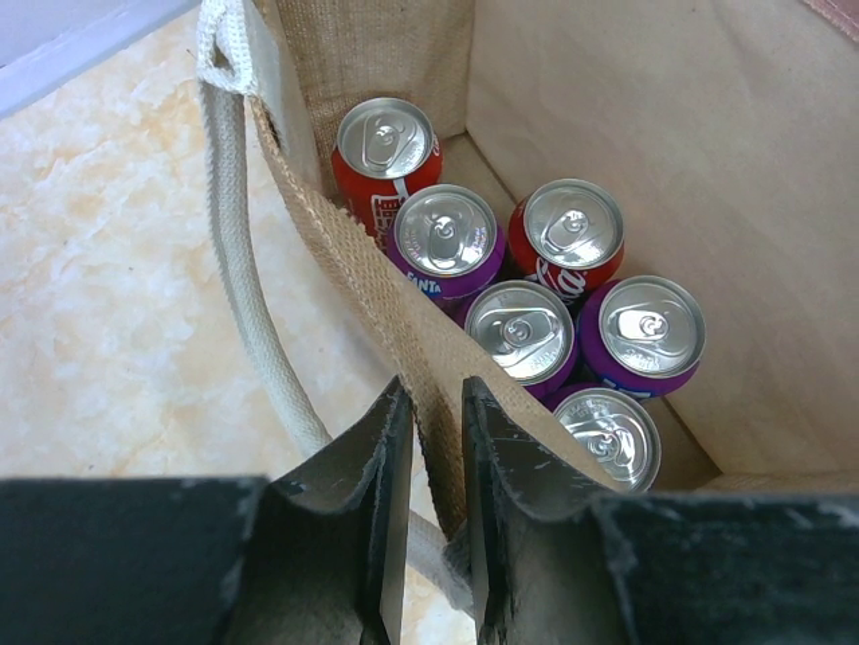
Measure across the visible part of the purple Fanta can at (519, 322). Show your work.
Physical span ≈ 5.9 cm
Edges: (487, 289), (569, 374)
Span in pixels = √((569 - 487)² + (374 - 289)²) = 118 px
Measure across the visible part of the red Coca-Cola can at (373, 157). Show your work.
Physical span ≈ 5.6 cm
Edges: (338, 130), (416, 191)
Span in pixels = √((416 - 338)² + (191 - 130)²) = 99 px
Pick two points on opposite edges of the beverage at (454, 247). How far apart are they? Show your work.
Physical span ≈ 6.2 cm
Edges: (407, 200), (489, 282)
Span in pixels = √((489 - 407)² + (282 - 200)²) = 116 px
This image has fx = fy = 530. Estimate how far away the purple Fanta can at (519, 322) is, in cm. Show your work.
Depth = focal length × physical span / span in pixels = 530 × 5.9 / 118 = 26.5 cm
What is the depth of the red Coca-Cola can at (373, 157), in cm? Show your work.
Depth = focal length × physical span / span in pixels = 530 × 5.6 / 99 = 30.0 cm
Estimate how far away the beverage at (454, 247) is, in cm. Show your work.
Depth = focal length × physical span / span in pixels = 530 × 6.2 / 116 = 28.3 cm
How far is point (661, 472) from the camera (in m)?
0.340
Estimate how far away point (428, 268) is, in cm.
27.2
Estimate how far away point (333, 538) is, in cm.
4.7
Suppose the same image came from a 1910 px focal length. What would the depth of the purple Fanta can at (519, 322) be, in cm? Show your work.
Depth = focal length × physical span / span in pixels = 1910 × 5.9 / 118 = 95.5 cm
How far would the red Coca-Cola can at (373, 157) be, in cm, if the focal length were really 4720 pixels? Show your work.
Depth = focal length × physical span / span in pixels = 4720 × 5.6 / 99 = 267.0 cm
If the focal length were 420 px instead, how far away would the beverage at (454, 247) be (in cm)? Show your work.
Depth = focal length × physical span / span in pixels = 420 × 6.2 / 116 = 22.4 cm
